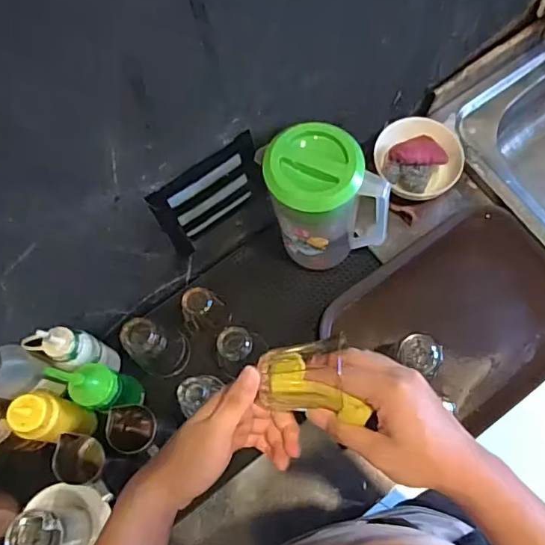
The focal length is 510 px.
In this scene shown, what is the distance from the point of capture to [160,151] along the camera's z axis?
603 millimetres

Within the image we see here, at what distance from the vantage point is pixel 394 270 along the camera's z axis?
84.0cm

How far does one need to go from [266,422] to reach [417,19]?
57.5 centimetres

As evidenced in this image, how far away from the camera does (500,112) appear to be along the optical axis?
91.6 centimetres

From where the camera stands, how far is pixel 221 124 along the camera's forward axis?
24.87 inches

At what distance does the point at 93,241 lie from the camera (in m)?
0.644

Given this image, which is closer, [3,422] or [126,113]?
[126,113]

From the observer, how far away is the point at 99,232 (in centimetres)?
63.7

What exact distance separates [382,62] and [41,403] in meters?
0.640

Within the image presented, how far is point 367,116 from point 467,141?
22.8 cm

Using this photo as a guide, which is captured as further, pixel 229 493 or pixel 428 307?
pixel 428 307

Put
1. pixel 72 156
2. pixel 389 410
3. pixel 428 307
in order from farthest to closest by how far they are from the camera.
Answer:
pixel 428 307 → pixel 72 156 → pixel 389 410

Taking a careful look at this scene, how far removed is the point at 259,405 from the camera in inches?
17.74

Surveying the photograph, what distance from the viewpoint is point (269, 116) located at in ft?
2.198

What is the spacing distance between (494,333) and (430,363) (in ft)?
0.769

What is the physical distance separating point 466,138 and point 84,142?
65.7cm

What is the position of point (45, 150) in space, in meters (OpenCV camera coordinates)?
(-0.199, -0.105, 0.512)

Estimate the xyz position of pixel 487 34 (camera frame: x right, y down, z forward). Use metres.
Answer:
(0.352, -0.381, 0.833)

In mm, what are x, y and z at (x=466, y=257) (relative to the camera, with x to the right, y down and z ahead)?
(334, -24, 834)

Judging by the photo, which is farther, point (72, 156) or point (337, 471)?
point (337, 471)

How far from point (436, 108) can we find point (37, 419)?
77.8 cm

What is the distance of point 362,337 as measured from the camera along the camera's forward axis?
32.87 inches

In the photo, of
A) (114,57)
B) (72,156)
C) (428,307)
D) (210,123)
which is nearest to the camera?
(114,57)
